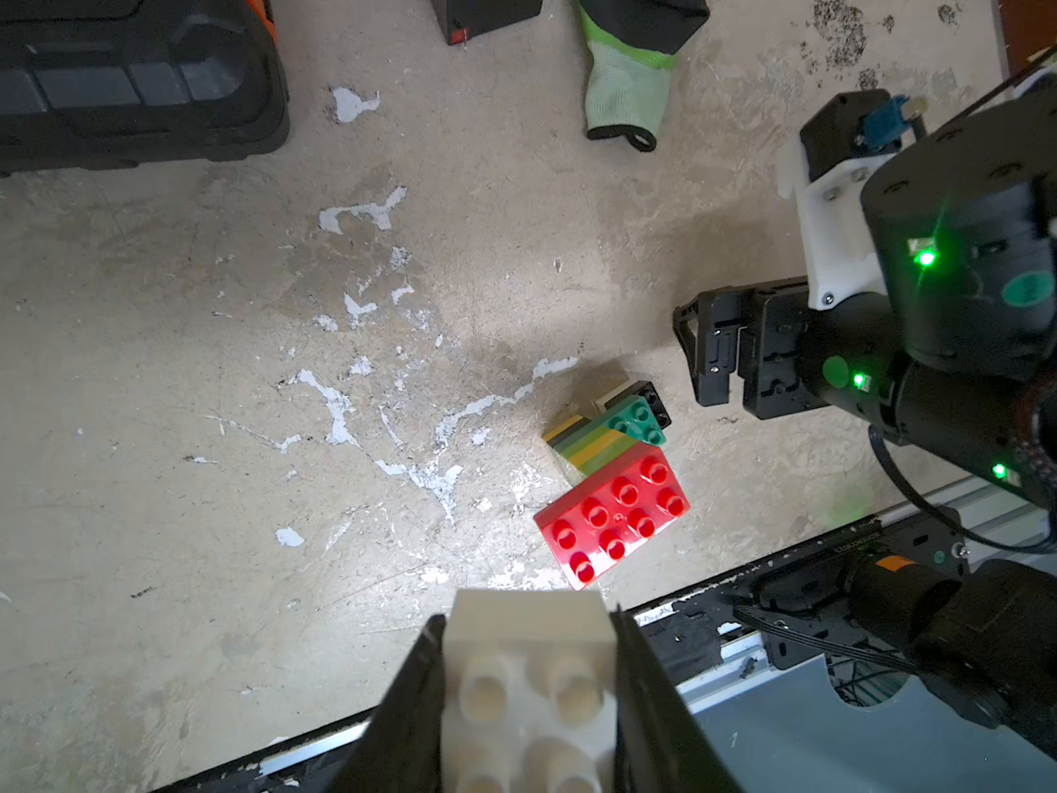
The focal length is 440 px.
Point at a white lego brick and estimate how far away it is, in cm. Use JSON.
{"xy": [528, 645], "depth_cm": 7.6}
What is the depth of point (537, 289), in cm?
32.2
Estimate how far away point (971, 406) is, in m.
0.160
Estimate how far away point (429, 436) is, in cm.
31.3
